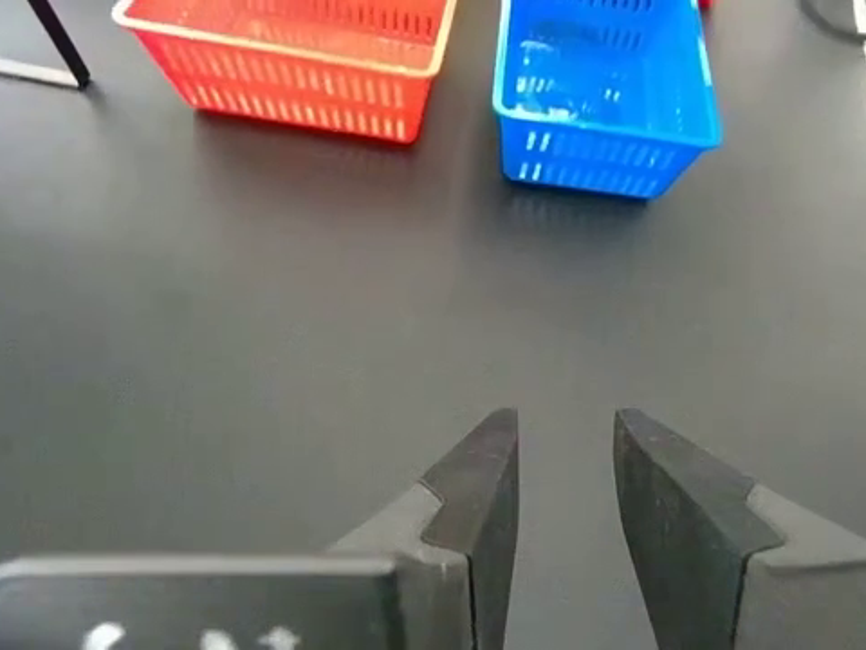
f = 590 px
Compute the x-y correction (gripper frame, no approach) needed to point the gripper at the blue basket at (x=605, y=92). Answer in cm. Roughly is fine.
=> right 5 cm, then up 7 cm
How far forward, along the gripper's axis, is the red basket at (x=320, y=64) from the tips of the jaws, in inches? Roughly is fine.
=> 8 in
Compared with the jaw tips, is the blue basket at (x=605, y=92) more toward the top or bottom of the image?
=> top
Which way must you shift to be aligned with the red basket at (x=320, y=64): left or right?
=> left
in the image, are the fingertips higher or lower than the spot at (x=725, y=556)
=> higher
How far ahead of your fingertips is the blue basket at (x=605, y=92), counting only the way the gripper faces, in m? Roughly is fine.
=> 0.31 m
